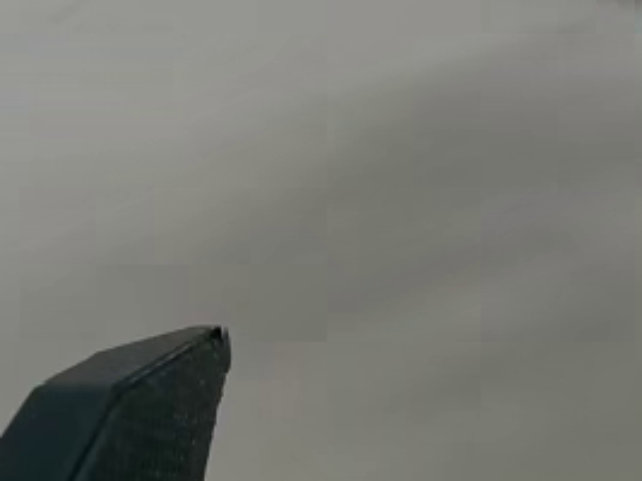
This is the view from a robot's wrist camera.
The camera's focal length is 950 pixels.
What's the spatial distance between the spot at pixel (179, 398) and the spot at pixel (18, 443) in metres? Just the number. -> 0.019
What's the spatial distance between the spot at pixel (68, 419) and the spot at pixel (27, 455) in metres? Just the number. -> 0.004
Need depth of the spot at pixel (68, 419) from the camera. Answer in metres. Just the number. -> 0.074
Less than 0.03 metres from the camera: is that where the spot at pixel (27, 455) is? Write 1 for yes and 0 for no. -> 0
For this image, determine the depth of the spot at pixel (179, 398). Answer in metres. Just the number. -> 0.090
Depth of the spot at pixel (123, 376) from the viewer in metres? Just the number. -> 0.081
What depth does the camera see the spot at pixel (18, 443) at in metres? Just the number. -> 0.073
